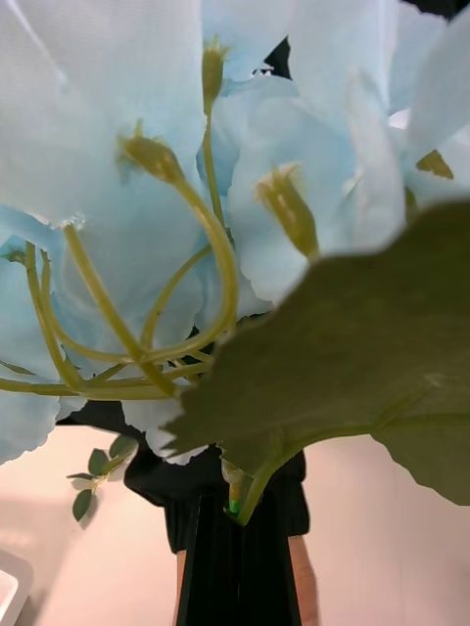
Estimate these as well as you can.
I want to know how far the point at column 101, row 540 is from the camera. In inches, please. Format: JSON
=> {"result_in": 19.6}
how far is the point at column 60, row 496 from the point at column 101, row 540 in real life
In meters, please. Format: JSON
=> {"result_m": 0.122}
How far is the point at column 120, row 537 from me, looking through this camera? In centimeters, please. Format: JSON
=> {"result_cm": 49.0}
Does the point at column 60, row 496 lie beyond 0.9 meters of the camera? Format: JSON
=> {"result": false}
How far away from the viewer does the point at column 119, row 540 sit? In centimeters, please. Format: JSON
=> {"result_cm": 48.7}
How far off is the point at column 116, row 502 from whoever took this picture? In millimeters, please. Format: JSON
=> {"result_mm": 533}
